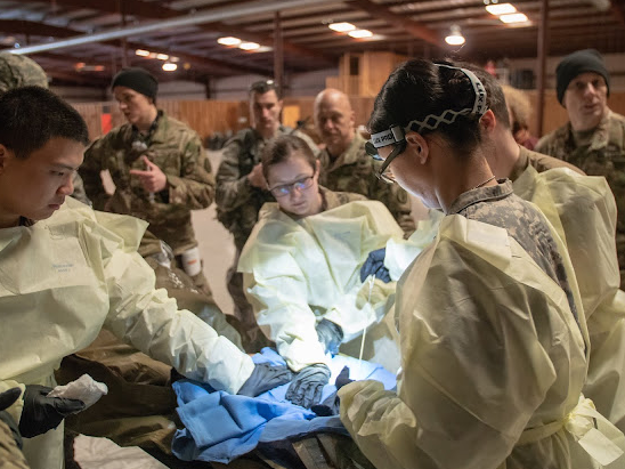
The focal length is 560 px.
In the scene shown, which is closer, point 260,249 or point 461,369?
point 461,369

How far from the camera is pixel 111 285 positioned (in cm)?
156

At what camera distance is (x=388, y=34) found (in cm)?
923

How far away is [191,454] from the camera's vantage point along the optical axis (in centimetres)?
138

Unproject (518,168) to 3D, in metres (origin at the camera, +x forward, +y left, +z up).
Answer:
(1.70, -0.63, 0.20)

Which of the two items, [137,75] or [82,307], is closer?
[82,307]

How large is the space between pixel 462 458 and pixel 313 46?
37.8 ft

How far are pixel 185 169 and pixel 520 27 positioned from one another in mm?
6919

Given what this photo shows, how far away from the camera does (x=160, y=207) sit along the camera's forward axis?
119 inches

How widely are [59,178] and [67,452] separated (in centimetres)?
129

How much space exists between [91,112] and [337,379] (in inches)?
215

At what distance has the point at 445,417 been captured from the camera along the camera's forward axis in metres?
0.90

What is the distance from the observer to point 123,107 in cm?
307

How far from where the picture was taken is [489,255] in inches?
34.8

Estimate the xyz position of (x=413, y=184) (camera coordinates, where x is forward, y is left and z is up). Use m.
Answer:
(1.09, -0.20, 0.10)

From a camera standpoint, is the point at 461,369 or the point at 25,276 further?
the point at 25,276

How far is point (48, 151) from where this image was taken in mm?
1333

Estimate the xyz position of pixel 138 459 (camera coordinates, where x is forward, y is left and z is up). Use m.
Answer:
(2.62, 0.81, -1.05)

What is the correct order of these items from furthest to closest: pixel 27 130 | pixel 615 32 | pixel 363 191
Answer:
pixel 615 32, pixel 363 191, pixel 27 130

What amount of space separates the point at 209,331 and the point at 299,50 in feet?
34.9

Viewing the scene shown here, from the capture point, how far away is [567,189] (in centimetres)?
146

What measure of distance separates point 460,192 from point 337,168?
1.93m

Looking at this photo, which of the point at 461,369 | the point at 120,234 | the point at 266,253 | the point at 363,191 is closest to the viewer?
the point at 461,369
